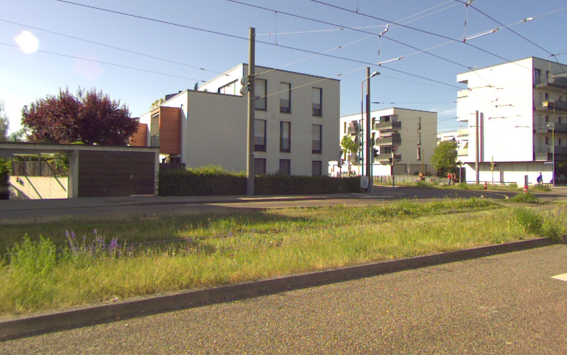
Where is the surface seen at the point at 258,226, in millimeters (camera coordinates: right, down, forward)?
(-646, 1185, 10176)

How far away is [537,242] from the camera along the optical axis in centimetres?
824

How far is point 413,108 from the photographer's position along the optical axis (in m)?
79.1

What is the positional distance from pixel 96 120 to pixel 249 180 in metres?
10.9

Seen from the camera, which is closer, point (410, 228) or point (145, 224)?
point (410, 228)

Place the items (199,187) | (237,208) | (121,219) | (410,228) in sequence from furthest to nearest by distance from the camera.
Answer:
(199,187), (237,208), (121,219), (410,228)

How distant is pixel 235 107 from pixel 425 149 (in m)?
61.5

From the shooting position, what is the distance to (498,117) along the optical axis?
191 feet

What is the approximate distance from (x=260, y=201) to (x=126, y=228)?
8.93 metres

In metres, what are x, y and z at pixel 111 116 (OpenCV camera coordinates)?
(-11.58, -3.91, 25.97)

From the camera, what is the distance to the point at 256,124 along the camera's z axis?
97.9 ft

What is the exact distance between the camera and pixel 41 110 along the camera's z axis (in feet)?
89.9

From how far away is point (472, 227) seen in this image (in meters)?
8.51

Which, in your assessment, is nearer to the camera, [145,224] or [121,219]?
[145,224]

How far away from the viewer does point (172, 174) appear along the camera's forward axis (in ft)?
71.9

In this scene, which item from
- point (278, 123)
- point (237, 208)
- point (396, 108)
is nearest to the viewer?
point (237, 208)

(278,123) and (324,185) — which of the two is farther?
(278,123)

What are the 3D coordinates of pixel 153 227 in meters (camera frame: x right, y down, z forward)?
(-3.09, 1.15, 9.36)

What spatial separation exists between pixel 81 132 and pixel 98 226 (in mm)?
18882

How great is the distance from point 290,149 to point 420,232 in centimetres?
2366

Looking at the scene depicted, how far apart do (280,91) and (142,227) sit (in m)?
22.9

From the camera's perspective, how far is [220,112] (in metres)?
27.8

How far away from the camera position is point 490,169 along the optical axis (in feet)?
202
